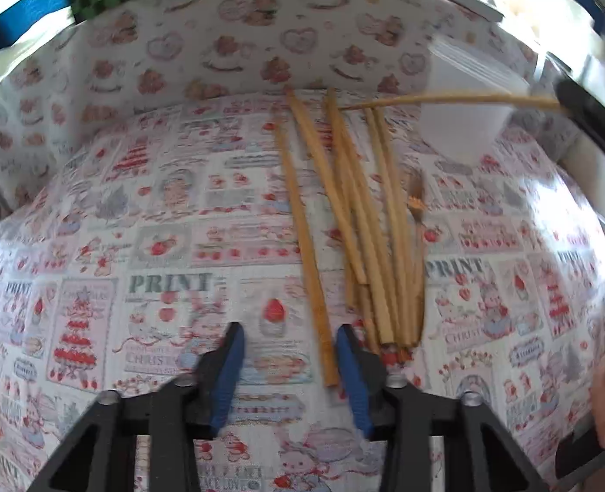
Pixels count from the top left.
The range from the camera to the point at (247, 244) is 15.5 cm.
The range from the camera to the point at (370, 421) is 6.0 cm.
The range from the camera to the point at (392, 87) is 26.7 cm.
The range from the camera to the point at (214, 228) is 16.0 cm.
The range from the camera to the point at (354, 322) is 13.3 cm.
